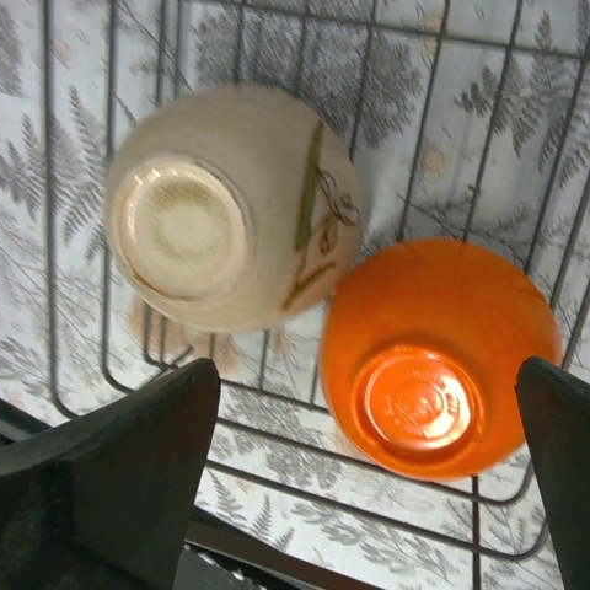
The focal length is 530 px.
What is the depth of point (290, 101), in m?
0.237
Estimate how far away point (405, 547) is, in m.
0.331
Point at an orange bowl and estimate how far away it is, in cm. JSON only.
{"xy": [439, 320], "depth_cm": 21.1}
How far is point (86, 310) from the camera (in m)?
0.335
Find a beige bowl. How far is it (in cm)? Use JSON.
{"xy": [232, 245], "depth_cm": 20.2}
